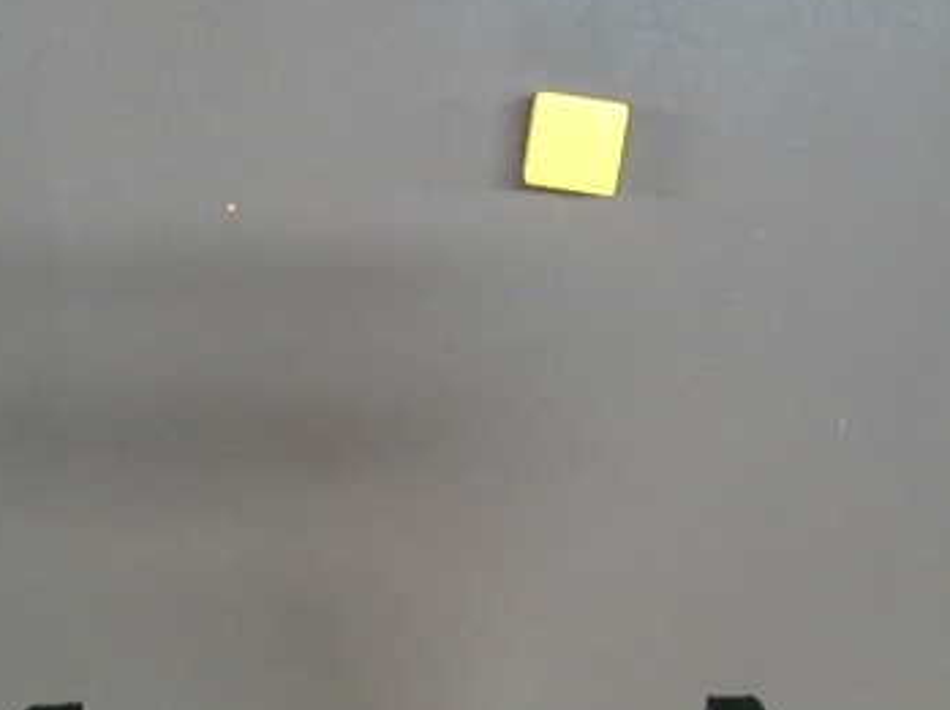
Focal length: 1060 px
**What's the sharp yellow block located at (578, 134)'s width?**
4.9 cm.

